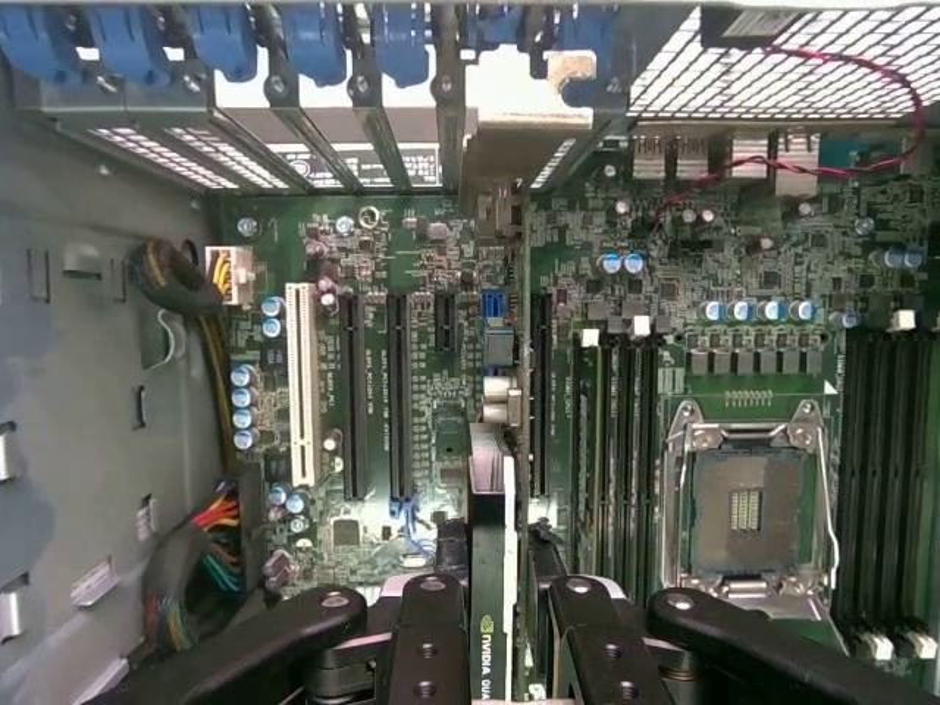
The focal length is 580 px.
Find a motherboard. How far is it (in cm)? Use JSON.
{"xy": [657, 359], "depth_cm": 25.1}
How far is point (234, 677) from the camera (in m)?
0.078
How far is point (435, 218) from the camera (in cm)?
25.2
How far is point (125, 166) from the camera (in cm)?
18.7
